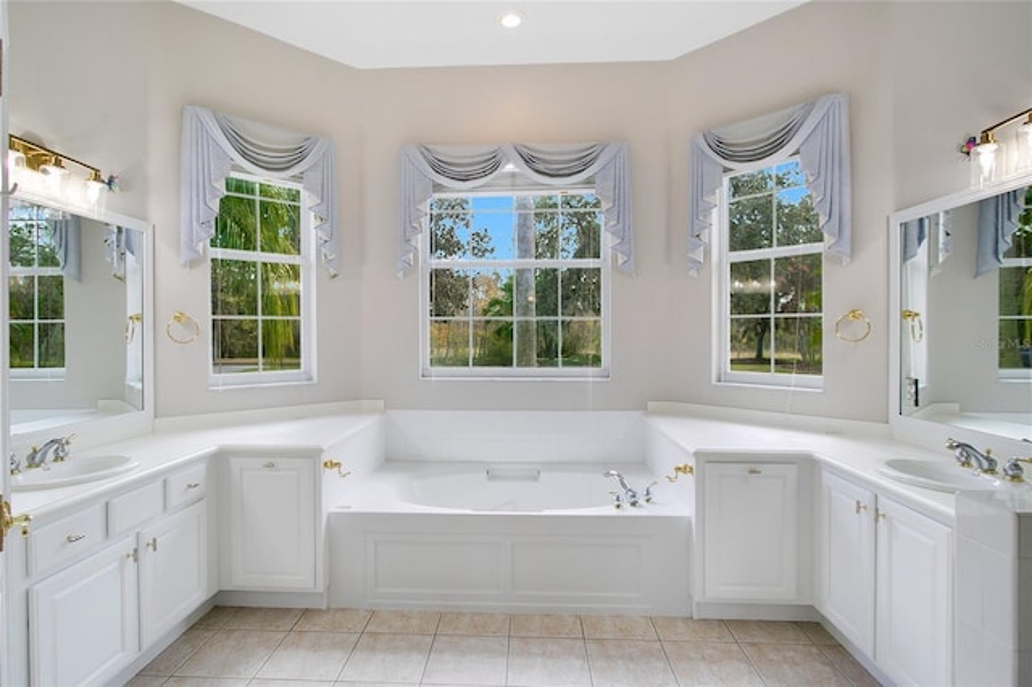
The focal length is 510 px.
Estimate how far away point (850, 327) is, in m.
2.58
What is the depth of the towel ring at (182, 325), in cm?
277.7
